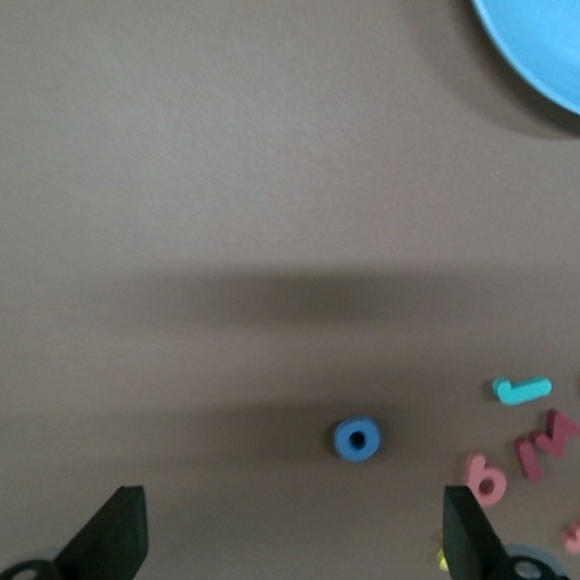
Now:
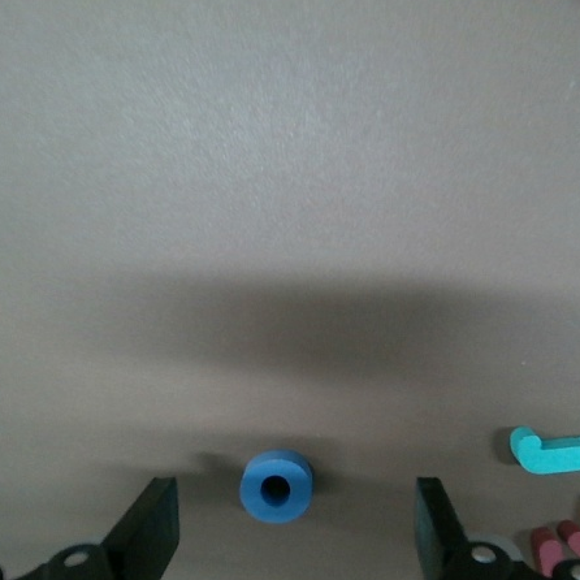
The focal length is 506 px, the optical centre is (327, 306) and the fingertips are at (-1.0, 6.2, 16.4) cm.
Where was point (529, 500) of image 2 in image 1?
[509, 420]
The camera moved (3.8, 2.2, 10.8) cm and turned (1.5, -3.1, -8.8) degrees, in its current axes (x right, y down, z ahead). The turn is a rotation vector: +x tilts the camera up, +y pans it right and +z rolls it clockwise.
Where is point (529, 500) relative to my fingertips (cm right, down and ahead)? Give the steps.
Match in image 1: (509, 420)
Lens distortion: small
With the camera's turn undone = (509, 420) rotated by (-1.5, 3.1, 8.8) degrees = (521, 466)
Shift in y = 466 − 500 = -34 px
Pixels from centre = 466 − 306 = 160 px
Depth = (focal length × move down − pixels from centre × move ahead) / shift = (506 × 2.2 − 160 × 10.8) / (-34) = (1113.2 − 1728) / (-34) = -614.8 / (-34) = 18.1 cm
Right of the camera = (x − centre x) × depth / focal length = (529 − 327) × 18.1 / 506 = 7.2 cm
Down from the camera = (y − centre y) × depth / focal length = (500 − 306) × 18.1 / 506 = 6.9 cm
From the fingertips = (right, down, depth) − fingertips = (7.2, 6.9, 18.1) − (-1.0, 6.2, 16.4) = (8.2, 0.7, 1.7) cm
If I closed now, would that point be between the fingertips? no
